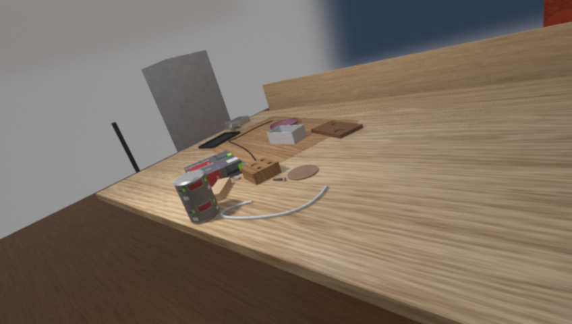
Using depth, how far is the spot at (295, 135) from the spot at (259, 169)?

approx. 27.7 cm

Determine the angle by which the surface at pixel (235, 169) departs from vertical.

approx. 0°

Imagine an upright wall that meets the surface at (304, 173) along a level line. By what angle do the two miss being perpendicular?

approx. 1°

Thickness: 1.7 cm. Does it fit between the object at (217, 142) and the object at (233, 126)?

yes

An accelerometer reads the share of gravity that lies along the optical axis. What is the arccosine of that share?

approx. 69°

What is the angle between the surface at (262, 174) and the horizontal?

approx. 89°

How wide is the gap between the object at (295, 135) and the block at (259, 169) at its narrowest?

approx. 17.5 cm

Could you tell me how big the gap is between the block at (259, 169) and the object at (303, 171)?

approx. 2.9 cm

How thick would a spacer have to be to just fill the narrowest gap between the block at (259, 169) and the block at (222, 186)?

approx. 3.8 cm

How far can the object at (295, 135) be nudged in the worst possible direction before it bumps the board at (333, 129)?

approx. 3.3 cm

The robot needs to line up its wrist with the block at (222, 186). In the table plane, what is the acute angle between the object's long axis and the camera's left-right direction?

approx. 83°

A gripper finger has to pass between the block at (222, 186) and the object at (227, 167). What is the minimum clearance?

approx. 2.3 cm

